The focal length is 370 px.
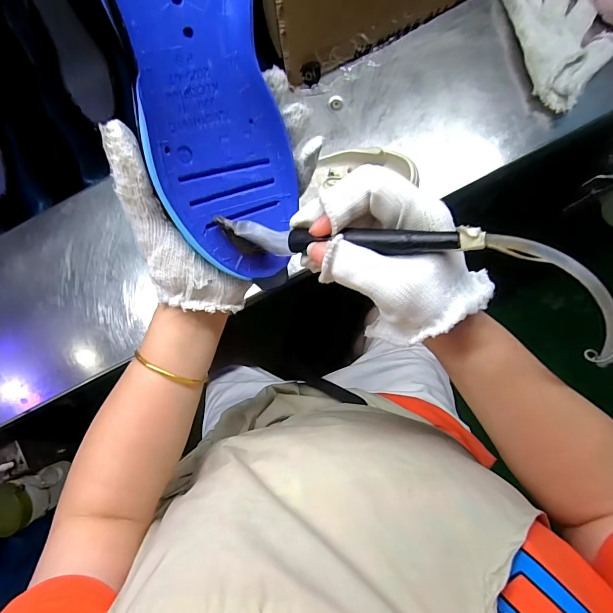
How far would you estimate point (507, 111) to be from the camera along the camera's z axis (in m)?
0.515

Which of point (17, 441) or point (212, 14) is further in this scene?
point (17, 441)

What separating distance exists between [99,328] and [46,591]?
0.349 m

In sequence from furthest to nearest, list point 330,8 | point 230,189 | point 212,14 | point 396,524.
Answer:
point 330,8 → point 230,189 → point 212,14 → point 396,524

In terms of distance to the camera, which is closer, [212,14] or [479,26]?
[212,14]

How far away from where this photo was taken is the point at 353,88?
1.714 feet

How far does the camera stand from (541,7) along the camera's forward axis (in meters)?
0.513

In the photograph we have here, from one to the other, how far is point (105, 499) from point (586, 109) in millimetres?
662

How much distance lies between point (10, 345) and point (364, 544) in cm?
54.6

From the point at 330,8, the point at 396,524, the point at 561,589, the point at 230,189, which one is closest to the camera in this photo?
the point at 561,589

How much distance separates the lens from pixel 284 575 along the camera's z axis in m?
0.163

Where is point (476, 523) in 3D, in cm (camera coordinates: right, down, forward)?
(8.9, 11.6, 18.9)

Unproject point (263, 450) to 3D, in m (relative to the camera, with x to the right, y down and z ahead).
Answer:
(-0.035, 0.115, 0.279)

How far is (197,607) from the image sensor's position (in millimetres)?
153

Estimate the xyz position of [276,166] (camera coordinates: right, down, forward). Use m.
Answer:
(-0.022, -0.094, 0.266)

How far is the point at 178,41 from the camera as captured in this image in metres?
0.213

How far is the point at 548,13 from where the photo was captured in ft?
1.688

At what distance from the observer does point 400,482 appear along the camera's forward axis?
8.66 inches

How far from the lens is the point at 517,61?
0.526 metres

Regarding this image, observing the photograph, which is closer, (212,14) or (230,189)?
(212,14)

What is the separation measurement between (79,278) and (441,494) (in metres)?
0.507

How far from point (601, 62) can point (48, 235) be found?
28.98 inches

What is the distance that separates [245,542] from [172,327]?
16.3 cm
